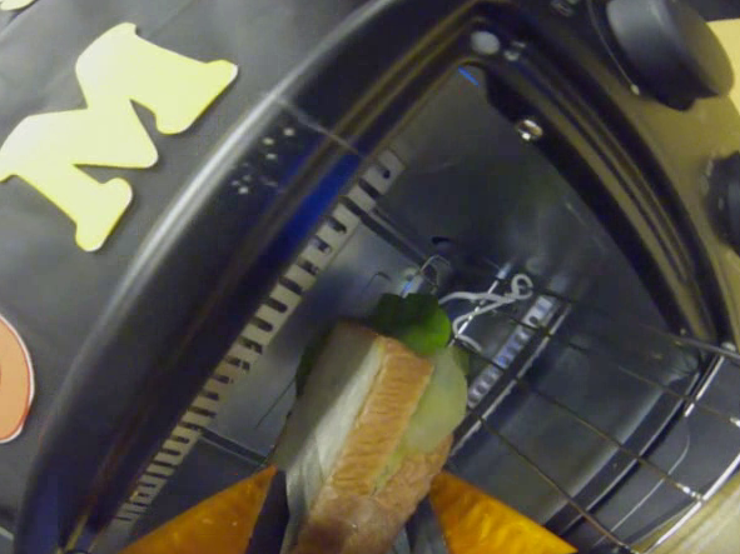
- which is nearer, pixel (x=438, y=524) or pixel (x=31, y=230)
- pixel (x=438, y=524)
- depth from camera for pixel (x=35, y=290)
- about 454mm
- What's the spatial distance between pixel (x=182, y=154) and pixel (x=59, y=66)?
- about 375mm
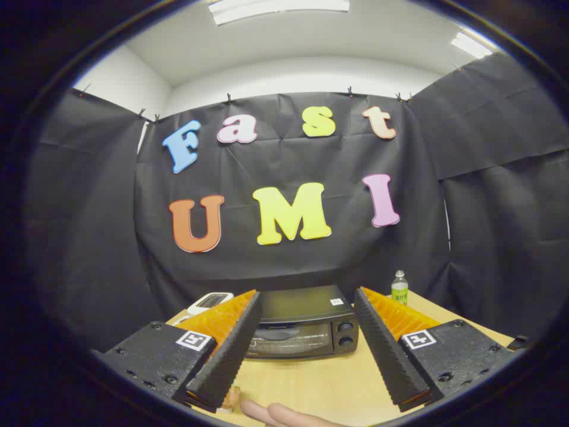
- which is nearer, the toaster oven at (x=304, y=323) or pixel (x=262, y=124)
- the toaster oven at (x=304, y=323)
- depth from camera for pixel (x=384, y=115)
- about 1071mm
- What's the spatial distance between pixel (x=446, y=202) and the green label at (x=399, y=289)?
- about 753mm
